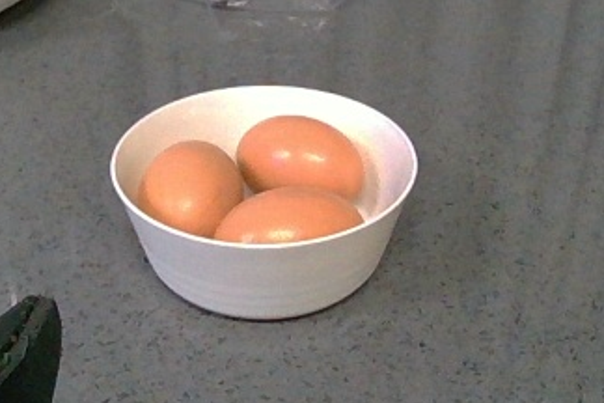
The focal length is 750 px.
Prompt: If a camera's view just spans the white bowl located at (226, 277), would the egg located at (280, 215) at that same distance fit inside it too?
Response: Yes.

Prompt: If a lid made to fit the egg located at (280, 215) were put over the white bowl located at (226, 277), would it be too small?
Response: Yes.

